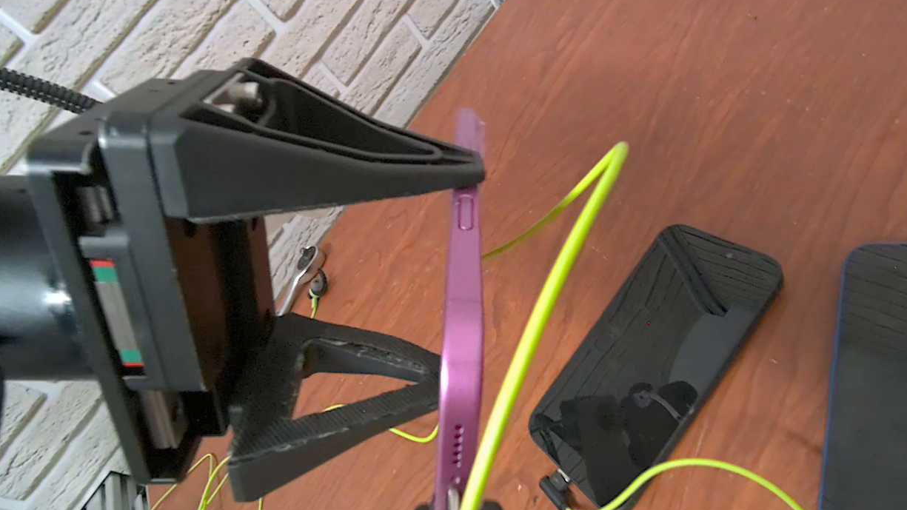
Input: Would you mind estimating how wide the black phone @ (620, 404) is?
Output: 2.7 in
